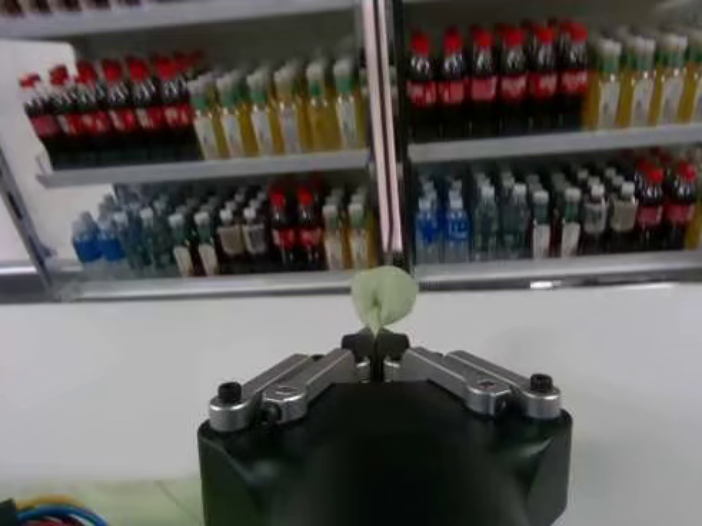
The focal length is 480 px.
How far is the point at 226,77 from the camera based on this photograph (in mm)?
1208

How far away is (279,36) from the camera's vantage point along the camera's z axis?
1.405 m

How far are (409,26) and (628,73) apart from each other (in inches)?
23.07

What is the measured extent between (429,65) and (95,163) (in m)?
0.907

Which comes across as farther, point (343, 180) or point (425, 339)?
point (343, 180)

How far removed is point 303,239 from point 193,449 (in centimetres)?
102.6

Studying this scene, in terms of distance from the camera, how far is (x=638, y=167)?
120.3 cm

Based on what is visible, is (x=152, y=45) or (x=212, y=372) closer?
(x=212, y=372)

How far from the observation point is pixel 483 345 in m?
0.354

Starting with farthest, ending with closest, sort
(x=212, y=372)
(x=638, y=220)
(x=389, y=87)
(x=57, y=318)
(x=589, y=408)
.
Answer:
(x=638, y=220), (x=389, y=87), (x=57, y=318), (x=212, y=372), (x=589, y=408)

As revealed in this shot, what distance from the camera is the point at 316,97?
118.3 cm

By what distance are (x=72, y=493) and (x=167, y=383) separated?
0.302ft

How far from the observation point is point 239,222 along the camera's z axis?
52.68 inches

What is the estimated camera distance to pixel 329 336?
0.388 metres

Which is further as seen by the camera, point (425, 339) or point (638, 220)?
point (638, 220)

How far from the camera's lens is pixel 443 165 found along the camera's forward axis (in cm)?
140.0

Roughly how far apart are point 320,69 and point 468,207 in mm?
519

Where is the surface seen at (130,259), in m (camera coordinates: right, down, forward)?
(-0.628, -0.010, 1.407)

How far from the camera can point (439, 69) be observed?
1123 mm

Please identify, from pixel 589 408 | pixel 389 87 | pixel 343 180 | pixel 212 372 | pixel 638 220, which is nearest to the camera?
pixel 589 408

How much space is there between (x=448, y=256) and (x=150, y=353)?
972 mm

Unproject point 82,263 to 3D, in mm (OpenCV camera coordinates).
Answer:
(-777, 3, 1433)

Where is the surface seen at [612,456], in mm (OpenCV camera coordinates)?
(148, 110, 255)
